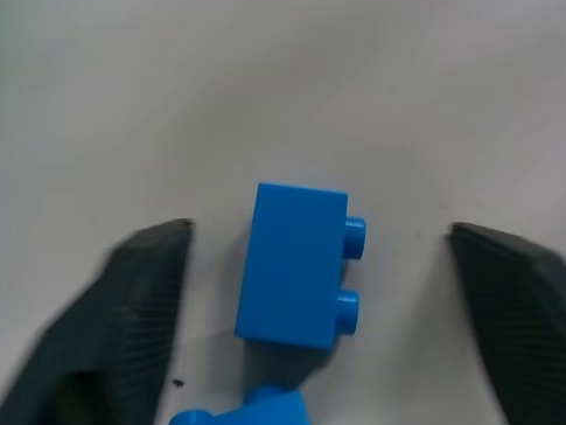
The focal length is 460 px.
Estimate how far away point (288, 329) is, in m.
0.09
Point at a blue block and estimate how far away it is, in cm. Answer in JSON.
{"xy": [295, 302], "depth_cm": 9.1}
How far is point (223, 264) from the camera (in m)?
0.11
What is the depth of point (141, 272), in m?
0.07
